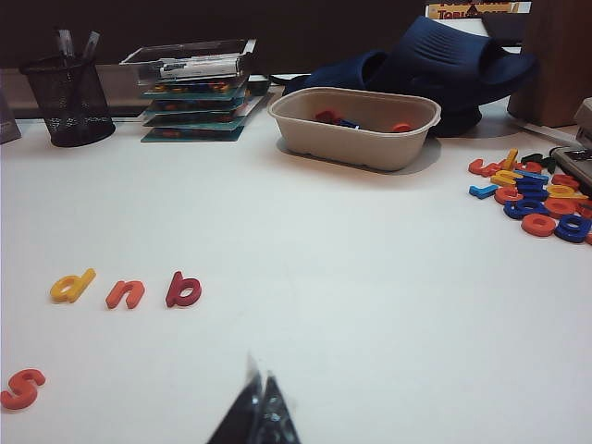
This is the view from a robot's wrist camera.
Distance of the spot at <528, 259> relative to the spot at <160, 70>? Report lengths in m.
About 0.508 meters, straight-line.
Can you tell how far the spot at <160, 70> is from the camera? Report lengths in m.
The depth is 0.582 meters.
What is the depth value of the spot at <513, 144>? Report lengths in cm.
Estimated at 48.0 centimeters.
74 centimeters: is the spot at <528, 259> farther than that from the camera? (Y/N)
N.
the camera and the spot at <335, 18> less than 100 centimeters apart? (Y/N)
Y.
